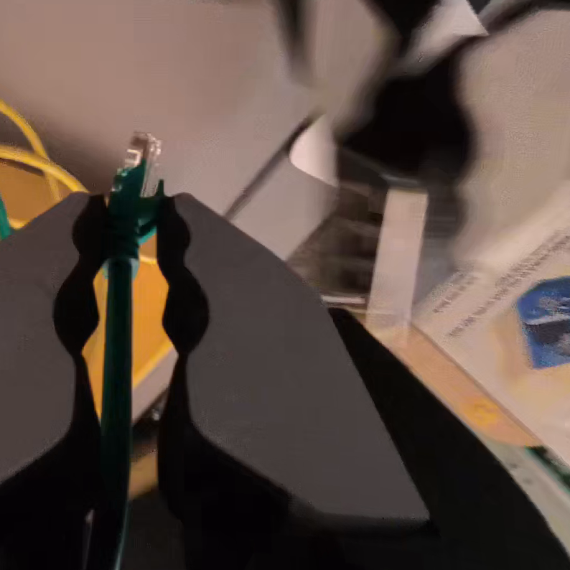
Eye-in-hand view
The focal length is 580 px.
Operator: Determine whether the spot at pixel (332, 66) or the spot at pixel (344, 347) is closer to the camera.
Robot: the spot at pixel (344, 347)
Operator: Is the spot at pixel (482, 123) or the spot at pixel (272, 75) the nearer one?
Robot: the spot at pixel (482, 123)
Operator: Which of the spot at pixel (115, 534) and the spot at pixel (47, 550) is at the front, depth-wise?
Robot: the spot at pixel (47, 550)
Operator: Give the depth of the spot at pixel (495, 338) relative to the camera.
Robot: 0.564 metres
Operator: The spot at pixel (344, 347) to the spot at pixel (332, 66), how far?
Robot: 0.112 metres
Operator: How far is the spot at pixel (495, 338) to the spot at pixel (272, 75)?
Robot: 0.301 metres
